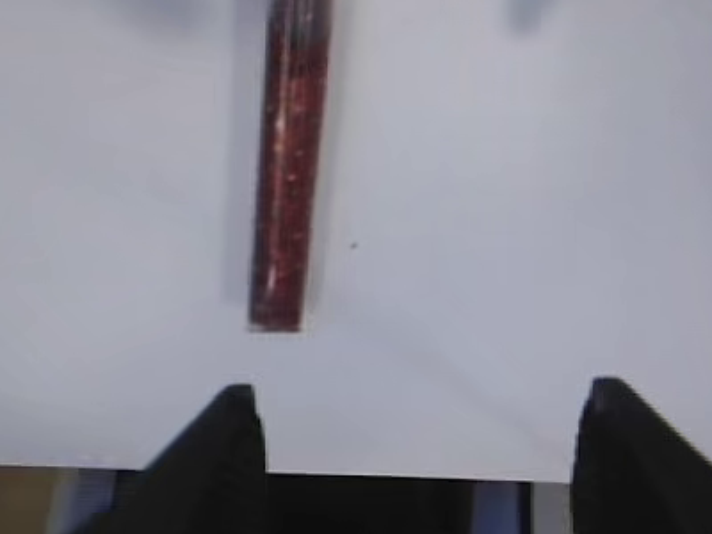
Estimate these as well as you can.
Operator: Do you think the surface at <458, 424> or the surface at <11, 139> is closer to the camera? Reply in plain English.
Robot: The surface at <11, 139> is nearer.
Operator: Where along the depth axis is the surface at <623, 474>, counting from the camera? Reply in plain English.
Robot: About 0.096 m from the camera.
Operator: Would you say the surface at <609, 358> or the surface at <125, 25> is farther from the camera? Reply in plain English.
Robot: I'd go with the surface at <609, 358>.
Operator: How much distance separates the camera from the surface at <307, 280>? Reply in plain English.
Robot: Around 0.233 m.
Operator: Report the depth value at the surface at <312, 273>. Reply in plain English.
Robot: The depth is 0.235 m.
